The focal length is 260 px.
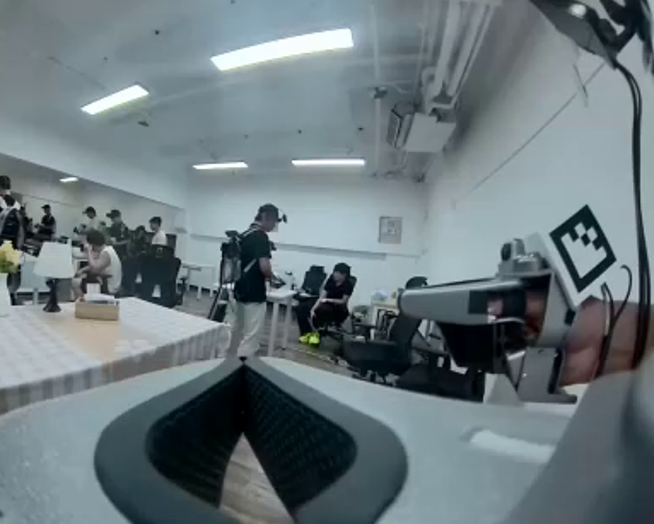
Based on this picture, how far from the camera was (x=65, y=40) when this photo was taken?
1.43m

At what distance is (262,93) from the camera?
3192 mm

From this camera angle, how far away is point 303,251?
19.038 ft

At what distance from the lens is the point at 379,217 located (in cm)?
565.0

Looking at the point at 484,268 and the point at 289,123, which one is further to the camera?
the point at 289,123

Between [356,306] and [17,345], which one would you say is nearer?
[17,345]

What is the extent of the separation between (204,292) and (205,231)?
1.58 meters

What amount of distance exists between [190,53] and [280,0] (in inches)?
55.16

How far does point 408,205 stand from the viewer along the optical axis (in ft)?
18.39

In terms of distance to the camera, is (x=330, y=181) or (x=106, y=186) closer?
(x=106, y=186)

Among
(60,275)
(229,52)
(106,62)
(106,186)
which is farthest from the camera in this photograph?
(106,186)

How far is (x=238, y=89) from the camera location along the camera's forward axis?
3074mm

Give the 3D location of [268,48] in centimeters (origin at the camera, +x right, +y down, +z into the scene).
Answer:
(-36.2, -172.5, 165.8)

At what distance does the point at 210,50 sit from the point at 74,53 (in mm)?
2050

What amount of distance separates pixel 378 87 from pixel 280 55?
3.438 feet

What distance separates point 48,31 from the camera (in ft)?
3.88

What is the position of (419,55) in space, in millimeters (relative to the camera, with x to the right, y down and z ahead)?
(1163, -2195, 2415)

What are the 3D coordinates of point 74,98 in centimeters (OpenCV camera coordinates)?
(-405.3, -278.1, 242.4)

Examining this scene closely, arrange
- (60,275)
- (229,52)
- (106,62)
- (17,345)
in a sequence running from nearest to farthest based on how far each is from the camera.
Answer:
(17,345)
(60,275)
(229,52)
(106,62)

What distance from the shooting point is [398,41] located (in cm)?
227.6

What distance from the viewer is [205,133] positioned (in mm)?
4267

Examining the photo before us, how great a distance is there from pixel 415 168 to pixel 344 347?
4183mm

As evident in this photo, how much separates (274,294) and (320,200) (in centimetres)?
331.4
